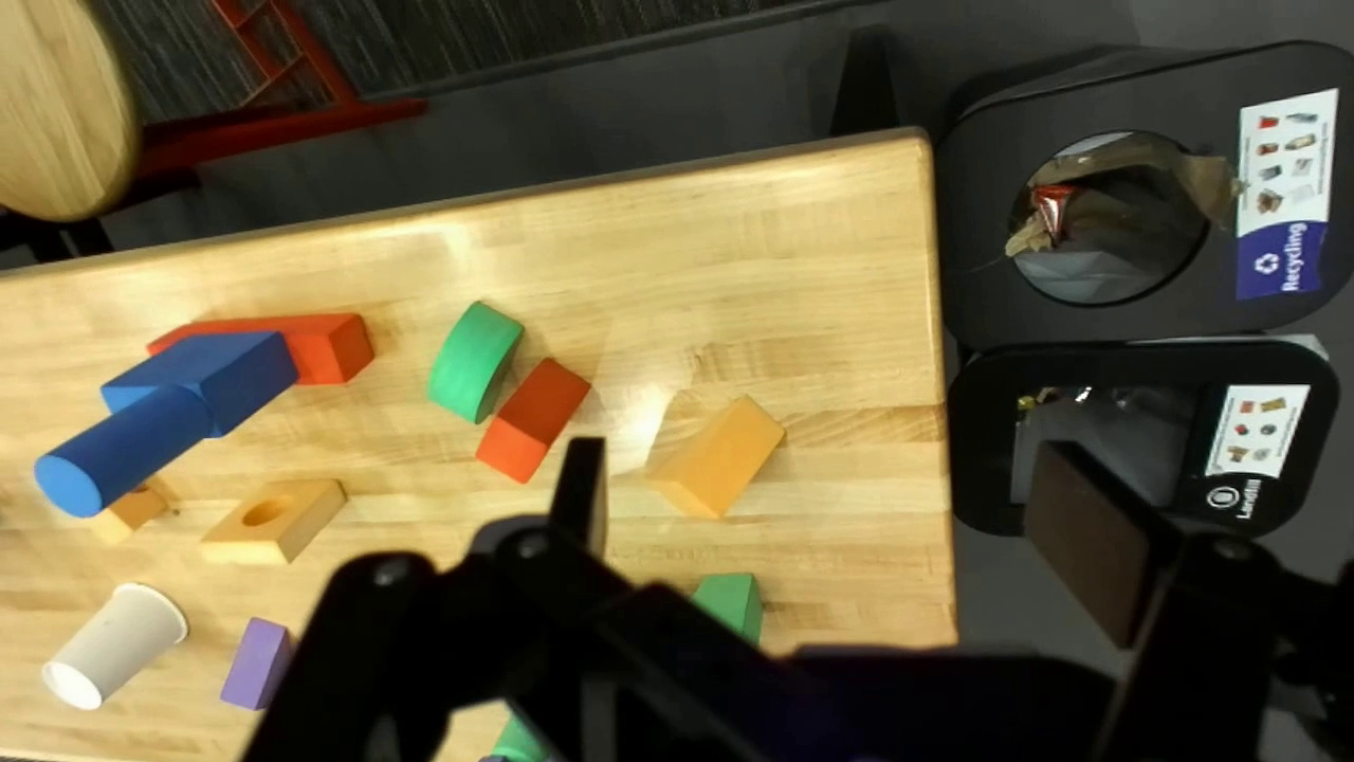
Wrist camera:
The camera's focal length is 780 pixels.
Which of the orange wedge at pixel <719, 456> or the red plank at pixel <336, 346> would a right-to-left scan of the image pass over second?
The red plank.
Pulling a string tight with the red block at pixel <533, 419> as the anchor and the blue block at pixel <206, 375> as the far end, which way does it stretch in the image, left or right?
Left.
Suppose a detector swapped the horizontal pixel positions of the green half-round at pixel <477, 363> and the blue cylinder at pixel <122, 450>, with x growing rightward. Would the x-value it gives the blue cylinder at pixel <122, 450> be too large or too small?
Too large.
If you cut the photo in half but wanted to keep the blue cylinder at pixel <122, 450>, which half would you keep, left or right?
Left.
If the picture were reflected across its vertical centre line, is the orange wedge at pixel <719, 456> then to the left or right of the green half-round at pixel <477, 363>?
Left.
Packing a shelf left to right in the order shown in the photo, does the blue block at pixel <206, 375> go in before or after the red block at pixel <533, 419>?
Before.
